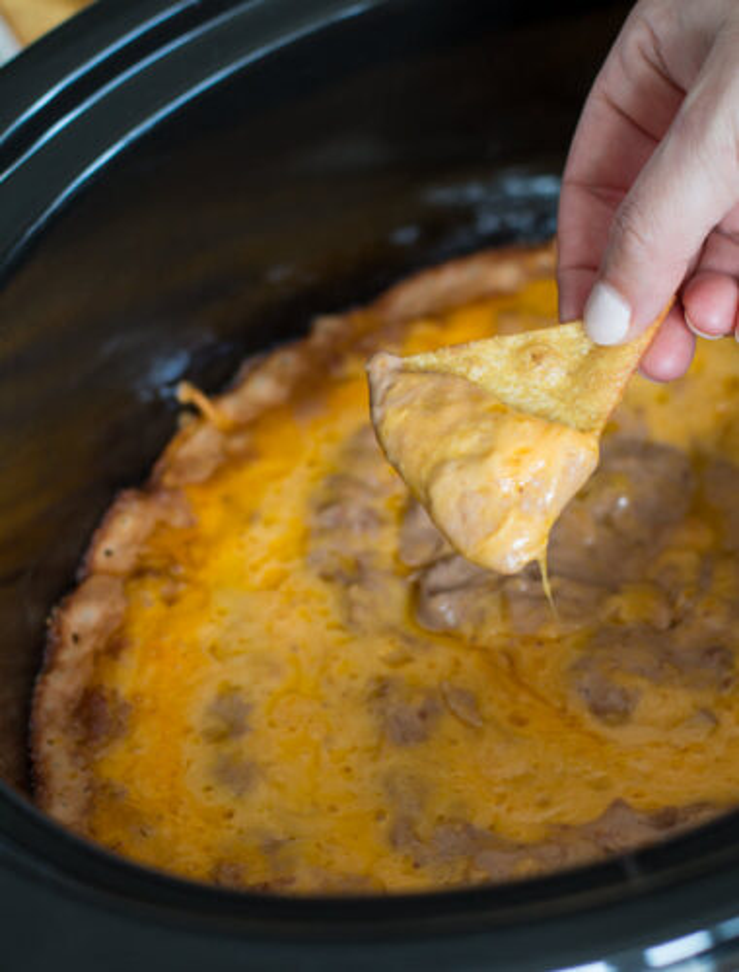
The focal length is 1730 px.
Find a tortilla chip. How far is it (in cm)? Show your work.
Pixel: (500, 434)
Endpoints: (411, 488), (664, 313)
Size in pixels = sqrt((664 - 411)^2 + (488 - 313)^2) = 308 px
Actual size: about 6.0 cm
Distance = focal length * actual size / size in pixels = 1730 * 6.0 / 308 = 33.7 cm
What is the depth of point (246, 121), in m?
0.408
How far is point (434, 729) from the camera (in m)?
0.365
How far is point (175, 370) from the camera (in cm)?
44.0
